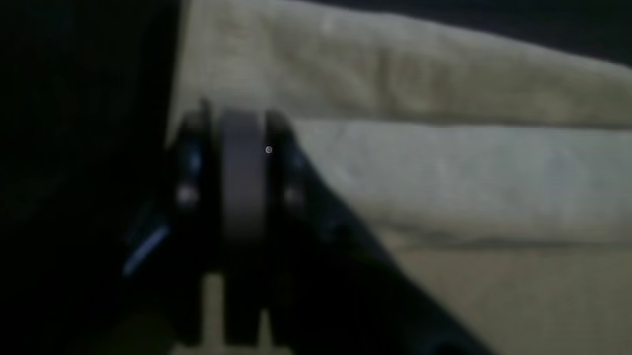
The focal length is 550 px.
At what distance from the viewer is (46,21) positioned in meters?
0.150

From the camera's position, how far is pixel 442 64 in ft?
0.533

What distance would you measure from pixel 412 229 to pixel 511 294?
1.61 inches

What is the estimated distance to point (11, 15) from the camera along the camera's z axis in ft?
0.485

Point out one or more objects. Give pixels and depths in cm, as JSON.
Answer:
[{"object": "folded fabric", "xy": [584, 210], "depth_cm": 17.9}]

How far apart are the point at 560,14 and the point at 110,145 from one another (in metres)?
0.151

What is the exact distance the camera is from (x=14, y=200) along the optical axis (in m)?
0.150

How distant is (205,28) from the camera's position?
0.149m

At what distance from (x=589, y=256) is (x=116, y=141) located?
0.149 m

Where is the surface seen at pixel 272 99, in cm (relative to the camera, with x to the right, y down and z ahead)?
(-1.3, -2.2, 15.3)

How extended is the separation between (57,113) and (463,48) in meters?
0.118

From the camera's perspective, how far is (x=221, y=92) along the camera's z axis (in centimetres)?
15.0

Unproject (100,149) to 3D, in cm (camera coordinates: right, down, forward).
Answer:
(-6.4, -0.8, 15.6)

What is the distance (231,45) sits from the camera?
149 mm

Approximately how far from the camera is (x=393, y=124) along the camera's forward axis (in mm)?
164
